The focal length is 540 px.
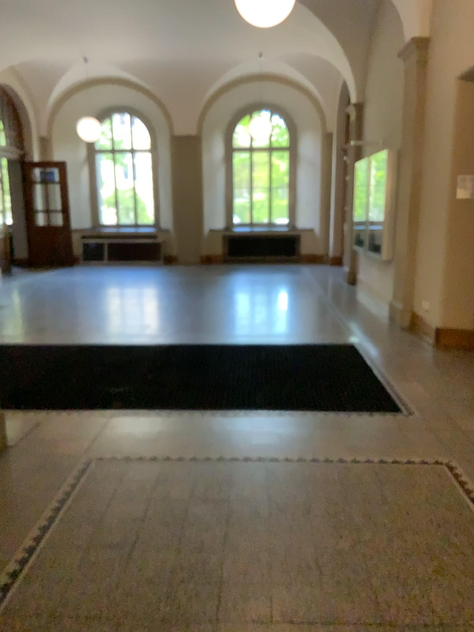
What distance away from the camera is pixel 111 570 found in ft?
7.23

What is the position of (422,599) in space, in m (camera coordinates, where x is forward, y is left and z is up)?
(2.02, -0.70, -1.10)

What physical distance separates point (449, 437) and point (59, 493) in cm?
237

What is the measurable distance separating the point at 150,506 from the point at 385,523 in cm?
113

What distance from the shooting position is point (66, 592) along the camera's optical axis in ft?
6.81

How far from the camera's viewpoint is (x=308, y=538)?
7.89 ft

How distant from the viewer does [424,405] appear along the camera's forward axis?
13.0 ft

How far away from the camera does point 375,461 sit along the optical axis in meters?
3.10

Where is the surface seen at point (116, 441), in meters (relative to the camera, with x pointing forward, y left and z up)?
(3.40, 0.76, -0.84)

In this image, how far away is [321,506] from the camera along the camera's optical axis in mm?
2654

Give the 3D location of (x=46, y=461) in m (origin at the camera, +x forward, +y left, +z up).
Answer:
(3.14, 1.11, -0.89)

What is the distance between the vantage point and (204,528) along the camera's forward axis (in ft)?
8.14

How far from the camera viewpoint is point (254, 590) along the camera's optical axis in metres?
2.09

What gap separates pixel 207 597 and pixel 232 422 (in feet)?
5.48

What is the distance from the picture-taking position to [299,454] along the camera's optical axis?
10.5 ft
